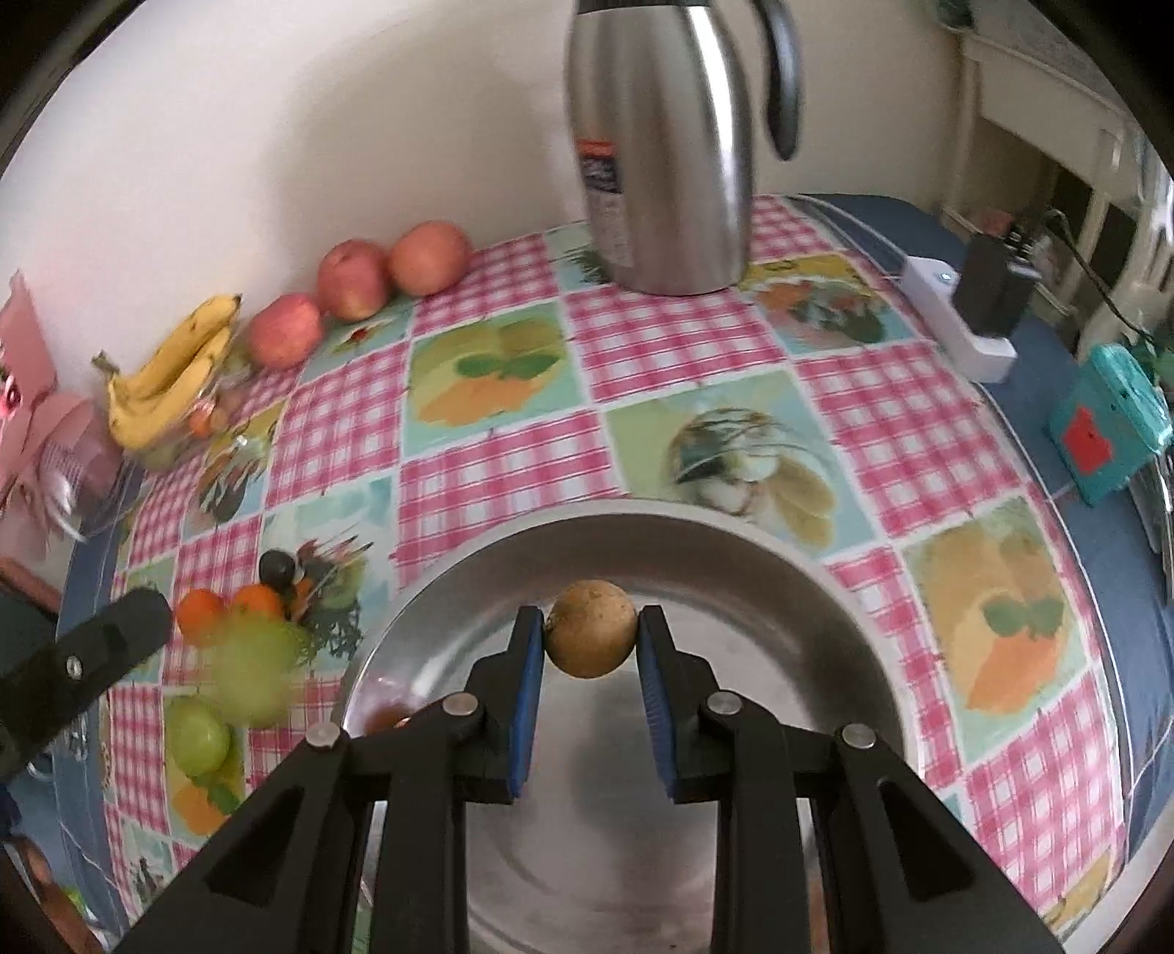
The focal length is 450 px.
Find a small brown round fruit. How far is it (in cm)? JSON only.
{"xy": [588, 641], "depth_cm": 11.0}
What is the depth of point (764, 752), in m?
0.063
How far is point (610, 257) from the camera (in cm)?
29.4
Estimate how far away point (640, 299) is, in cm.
29.8
